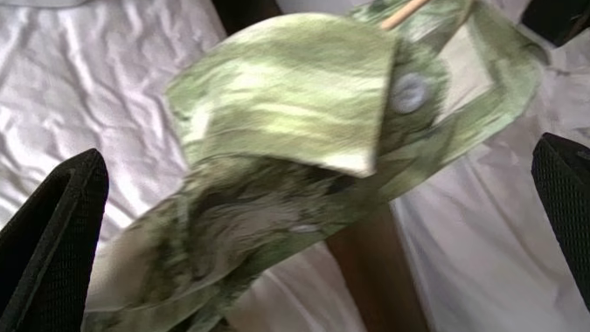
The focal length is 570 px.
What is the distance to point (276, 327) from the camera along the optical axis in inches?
29.90

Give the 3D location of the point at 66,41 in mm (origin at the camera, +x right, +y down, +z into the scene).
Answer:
(-356, -194, 865)

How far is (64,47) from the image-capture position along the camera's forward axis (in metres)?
0.85

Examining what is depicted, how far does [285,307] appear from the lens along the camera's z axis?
78.7cm

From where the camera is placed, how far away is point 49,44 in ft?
2.77

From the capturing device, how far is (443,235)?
1.31 m

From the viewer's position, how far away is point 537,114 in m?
1.58

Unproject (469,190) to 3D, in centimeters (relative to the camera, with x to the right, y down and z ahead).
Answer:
(39.5, 5.8, 129.7)

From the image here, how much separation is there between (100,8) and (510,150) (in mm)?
982

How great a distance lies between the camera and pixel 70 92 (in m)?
0.81

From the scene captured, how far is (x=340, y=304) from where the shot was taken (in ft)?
2.78

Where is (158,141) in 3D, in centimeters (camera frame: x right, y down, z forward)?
(-20.8, -3.6, 84.6)

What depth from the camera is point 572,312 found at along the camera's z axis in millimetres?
1202
